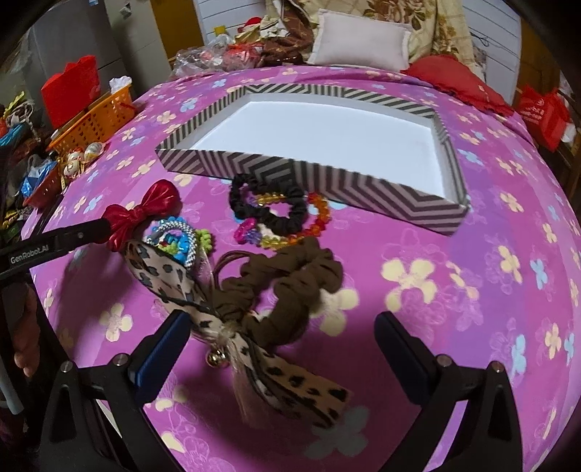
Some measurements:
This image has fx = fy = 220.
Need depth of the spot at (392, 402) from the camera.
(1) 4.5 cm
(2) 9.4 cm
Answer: 2
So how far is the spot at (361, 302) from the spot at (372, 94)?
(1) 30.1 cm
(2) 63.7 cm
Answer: 1
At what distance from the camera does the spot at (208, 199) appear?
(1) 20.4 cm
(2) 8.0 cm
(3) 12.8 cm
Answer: 1
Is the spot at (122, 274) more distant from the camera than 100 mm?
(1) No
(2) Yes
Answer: 2
